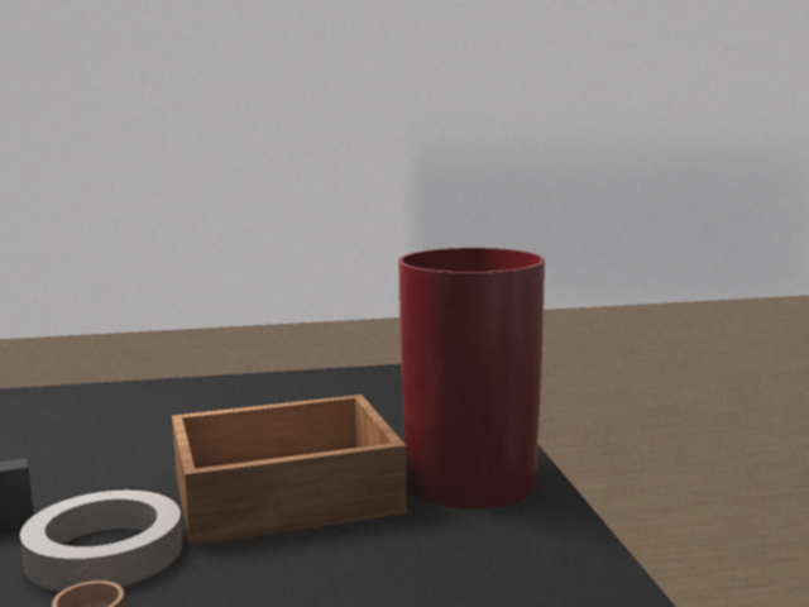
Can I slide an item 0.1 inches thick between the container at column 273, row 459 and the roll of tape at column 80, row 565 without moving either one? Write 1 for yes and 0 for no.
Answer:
1
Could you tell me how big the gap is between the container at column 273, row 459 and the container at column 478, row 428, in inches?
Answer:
0.5 inches
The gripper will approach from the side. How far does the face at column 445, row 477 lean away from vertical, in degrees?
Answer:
3°
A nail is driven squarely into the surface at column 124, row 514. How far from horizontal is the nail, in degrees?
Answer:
0°
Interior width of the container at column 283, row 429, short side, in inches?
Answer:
4.5 inches
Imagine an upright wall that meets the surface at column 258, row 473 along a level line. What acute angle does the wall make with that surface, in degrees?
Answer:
0°
